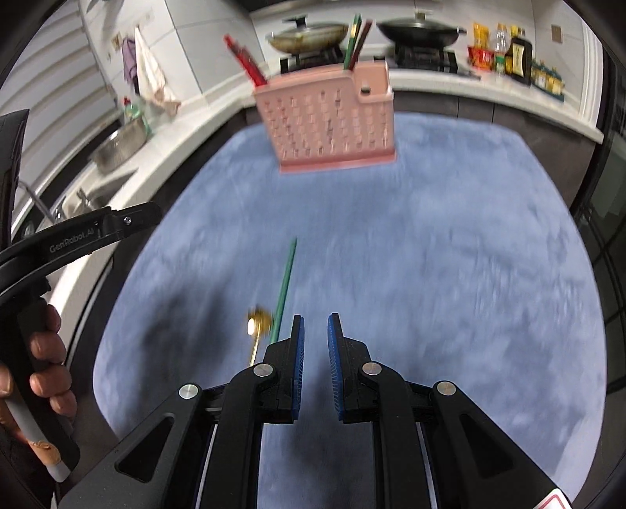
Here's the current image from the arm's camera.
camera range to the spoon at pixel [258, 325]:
21.5 centimeters.
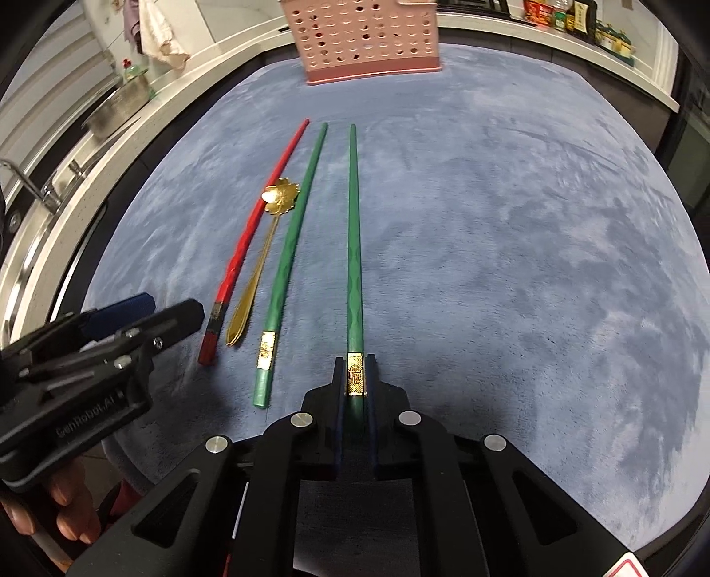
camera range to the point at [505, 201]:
15.2 centimeters.
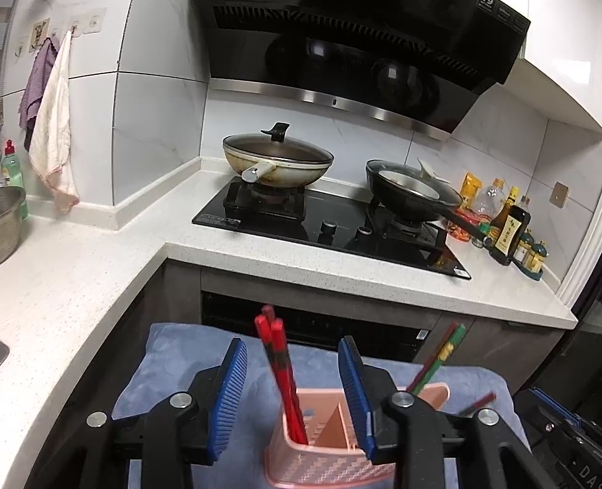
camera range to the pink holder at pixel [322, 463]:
21.6 centimeters.
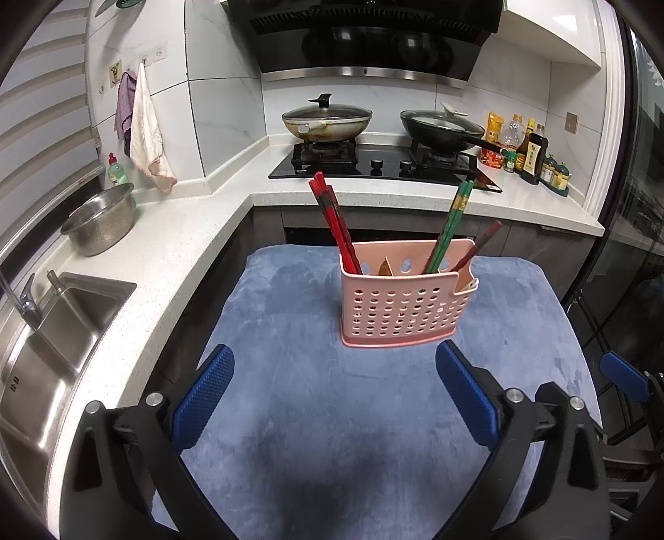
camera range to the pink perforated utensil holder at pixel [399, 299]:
29.7 centimeters.
